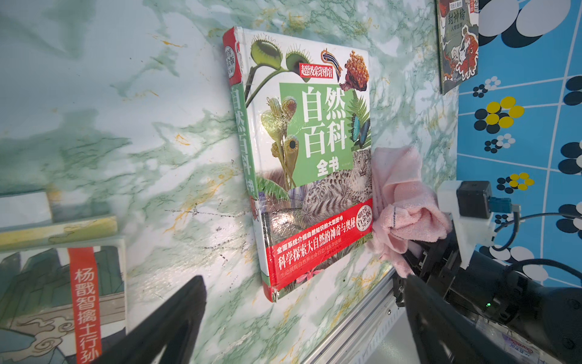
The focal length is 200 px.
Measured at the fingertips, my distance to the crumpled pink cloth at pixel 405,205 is 21.7 cm.
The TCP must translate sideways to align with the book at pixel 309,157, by 1.0 cm right.
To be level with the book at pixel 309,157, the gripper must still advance 15.0 cm.
